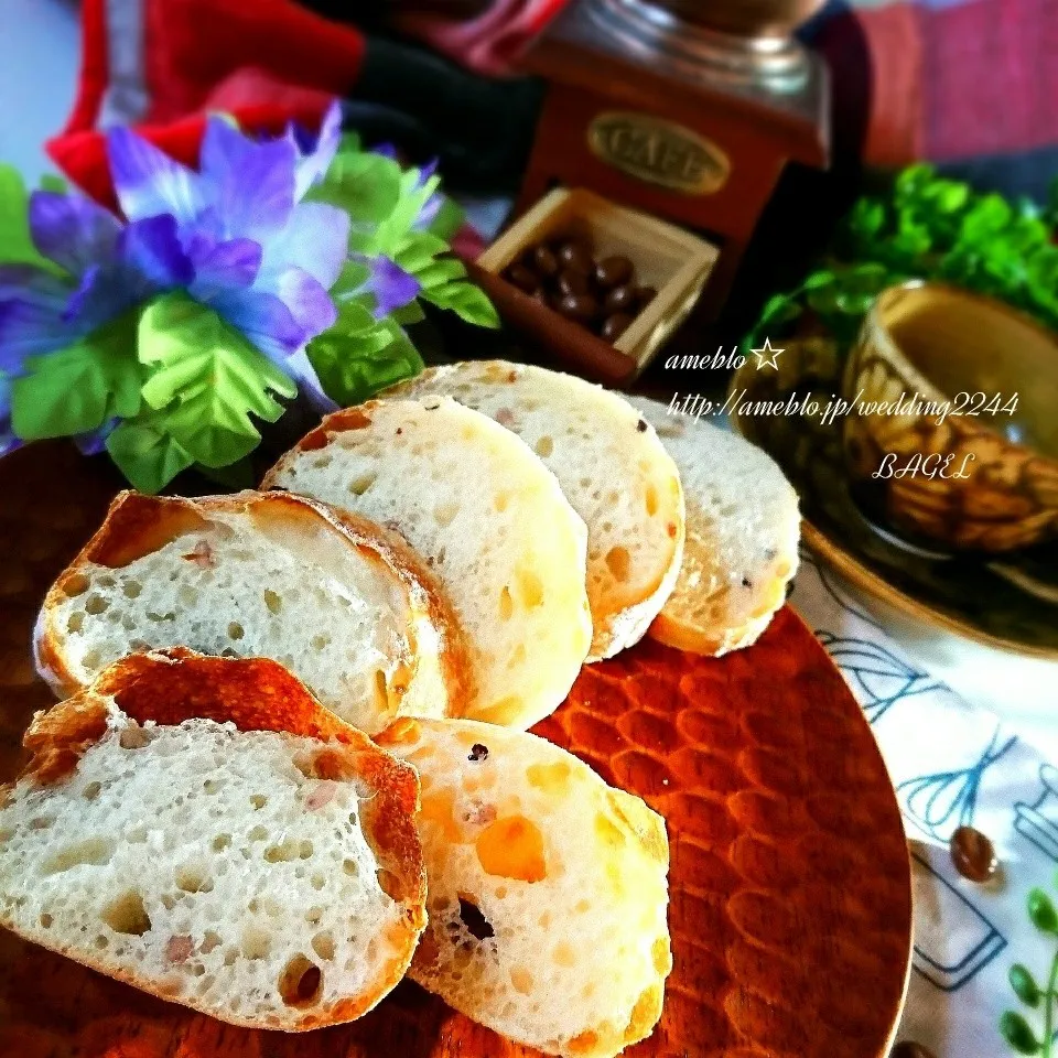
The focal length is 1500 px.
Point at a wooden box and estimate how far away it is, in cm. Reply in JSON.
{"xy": [608, 236], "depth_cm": 50.9}
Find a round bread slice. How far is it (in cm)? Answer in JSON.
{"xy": [260, 601], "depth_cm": 34.6}
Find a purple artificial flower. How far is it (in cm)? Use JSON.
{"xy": [248, 229], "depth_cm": 37.0}
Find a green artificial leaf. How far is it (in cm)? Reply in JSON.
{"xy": [207, 379], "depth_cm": 36.8}
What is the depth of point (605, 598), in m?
0.39
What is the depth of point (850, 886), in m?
0.37
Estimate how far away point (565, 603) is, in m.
0.36
